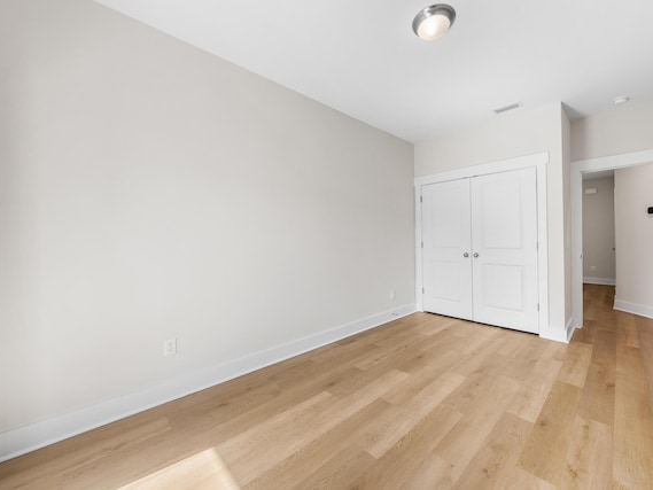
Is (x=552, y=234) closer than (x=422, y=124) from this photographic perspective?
Yes

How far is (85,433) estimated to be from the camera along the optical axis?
5.78 feet

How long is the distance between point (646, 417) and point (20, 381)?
11.9 feet

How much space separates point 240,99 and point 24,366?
7.43 feet

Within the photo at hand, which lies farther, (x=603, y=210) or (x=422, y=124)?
(x=603, y=210)

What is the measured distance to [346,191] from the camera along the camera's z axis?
329cm

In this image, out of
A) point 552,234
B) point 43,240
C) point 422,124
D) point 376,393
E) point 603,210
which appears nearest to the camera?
point 43,240

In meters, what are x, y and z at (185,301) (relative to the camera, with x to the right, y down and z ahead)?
(-1.04, 0.42, 2.16)

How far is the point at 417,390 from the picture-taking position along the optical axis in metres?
2.05

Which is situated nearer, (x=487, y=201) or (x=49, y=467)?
(x=49, y=467)

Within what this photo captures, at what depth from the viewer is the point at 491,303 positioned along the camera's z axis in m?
3.46

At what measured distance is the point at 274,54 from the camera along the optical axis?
89.7 inches

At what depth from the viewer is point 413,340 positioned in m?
3.06

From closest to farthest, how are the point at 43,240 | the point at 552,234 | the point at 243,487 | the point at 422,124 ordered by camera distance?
1. the point at 243,487
2. the point at 43,240
3. the point at 552,234
4. the point at 422,124

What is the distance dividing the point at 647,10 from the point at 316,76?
7.58 ft

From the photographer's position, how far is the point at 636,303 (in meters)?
3.86

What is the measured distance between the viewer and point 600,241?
630cm

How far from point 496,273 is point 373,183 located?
1.92m

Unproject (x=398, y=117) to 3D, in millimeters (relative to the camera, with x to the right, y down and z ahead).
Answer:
(887, -1539, 3364)

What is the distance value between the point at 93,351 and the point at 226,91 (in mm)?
2092

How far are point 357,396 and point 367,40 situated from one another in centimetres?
260

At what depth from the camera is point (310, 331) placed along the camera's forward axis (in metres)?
2.93

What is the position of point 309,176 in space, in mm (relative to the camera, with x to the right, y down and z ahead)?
(-164, -711, 2927)
